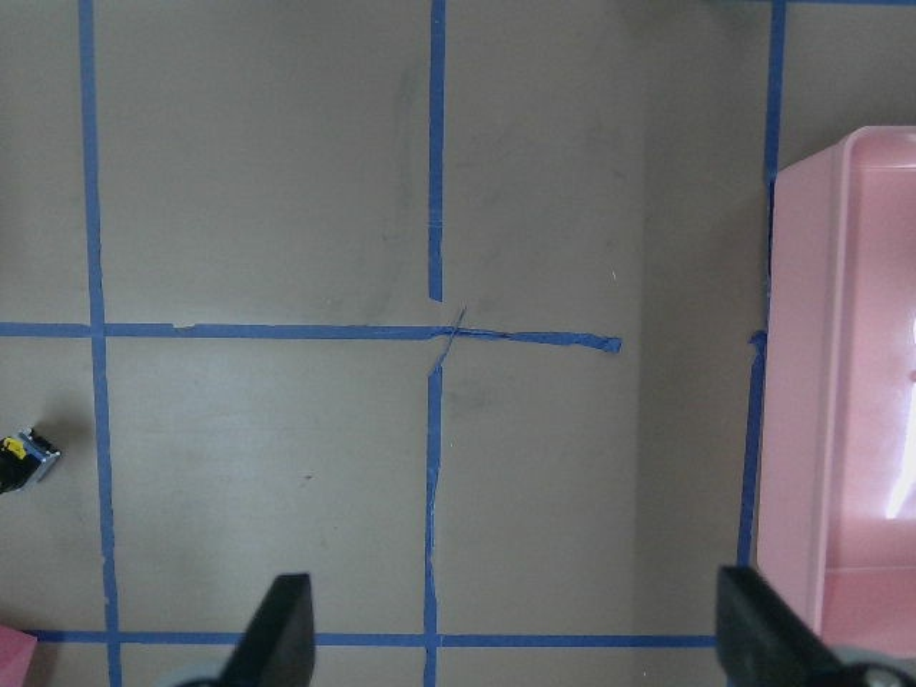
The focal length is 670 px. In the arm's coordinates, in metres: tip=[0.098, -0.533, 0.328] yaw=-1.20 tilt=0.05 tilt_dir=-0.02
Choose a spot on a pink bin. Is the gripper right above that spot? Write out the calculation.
Pink bin: pixel (853, 583)
Where the gripper would land: (473, 399)
Offset right in the image ~ 0.279 m
Offset up in the image ~ -0.142 m
Image right, in the arm's axes = (cos(yaw), sin(yaw)) = (cos(-1.20), sin(-1.20)) = (0.362, -0.932)
Image up, in the arm's axes = (-sin(yaw), cos(yaw)) = (0.932, 0.362)
Move = offset right * image right + offset up * image up = 0.279 * (0.362, -0.932) + (-0.142) * (0.932, 0.362) = (-0.031, -0.311) m
Goal = tip + move = (0.098, -0.533) + (-0.031, -0.311) = (0.067, -0.844) m
Length of the move = sqrt((-0.031)**2 + (-0.311)**2) = 0.313 m
Lined up (within 0.02 m)? 0.313 >= 0.02, so no
